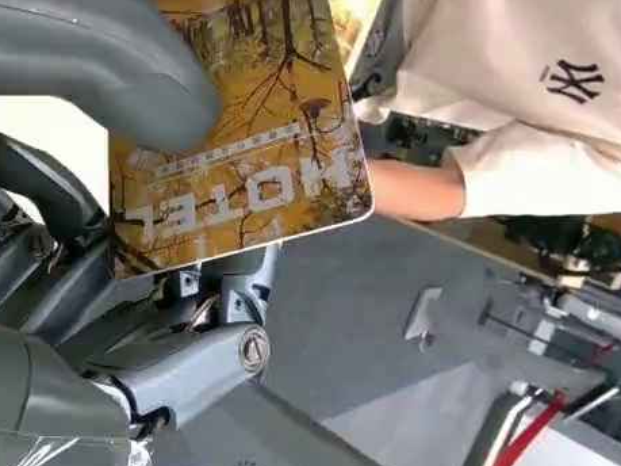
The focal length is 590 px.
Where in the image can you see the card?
(249, 106)

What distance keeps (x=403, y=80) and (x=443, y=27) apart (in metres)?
0.11

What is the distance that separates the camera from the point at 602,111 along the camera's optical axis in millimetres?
774

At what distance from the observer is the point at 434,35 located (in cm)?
86.5

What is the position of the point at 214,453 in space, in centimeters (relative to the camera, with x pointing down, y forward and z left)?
(55.4, 146.3, 24.4)

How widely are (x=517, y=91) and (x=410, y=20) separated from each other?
0.19 m

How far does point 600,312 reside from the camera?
2.00m

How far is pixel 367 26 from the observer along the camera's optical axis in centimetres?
59.0

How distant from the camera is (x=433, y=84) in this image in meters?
0.92

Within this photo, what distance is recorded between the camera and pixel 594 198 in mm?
784

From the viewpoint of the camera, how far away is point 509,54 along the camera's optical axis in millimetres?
817

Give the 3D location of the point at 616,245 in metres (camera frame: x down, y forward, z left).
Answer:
(0.038, 1.964, -0.921)

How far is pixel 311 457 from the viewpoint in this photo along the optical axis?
1340 millimetres
